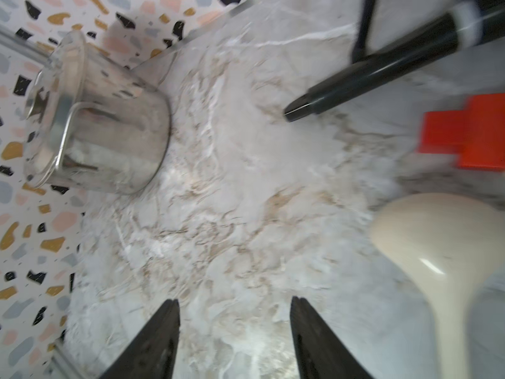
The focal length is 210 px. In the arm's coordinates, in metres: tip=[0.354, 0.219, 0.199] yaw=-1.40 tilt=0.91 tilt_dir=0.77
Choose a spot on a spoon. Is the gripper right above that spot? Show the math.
Spoon: pixel (446, 237)
Spot straight below the gripper: (331, 271)
Offset right in the image ≈ 0.093 m
Offset up in the image ≈ 0.032 m
Image right, in the arm's axes = (cos(yaw), sin(yaw)) = (cos(-1.40), sin(-1.40)) = (0.170, -0.985)
Image up, in the arm's axes = (-sin(yaw), cos(yaw)) = (0.985, 0.170)
Move = offset right × image right + offset up × image up = 0.093 × (0.170, -0.985) + 0.032 × (0.985, 0.170) = (0.047, -0.086) m
Target = tip + move = (0.354, 0.219) + (0.047, -0.086) = (0.401, 0.133) m
Length of the move = √(0.047² + (-0.086)²) = 0.098 m
Lined up (within 0.02 m)? 0.098 ≥ 0.02, so no
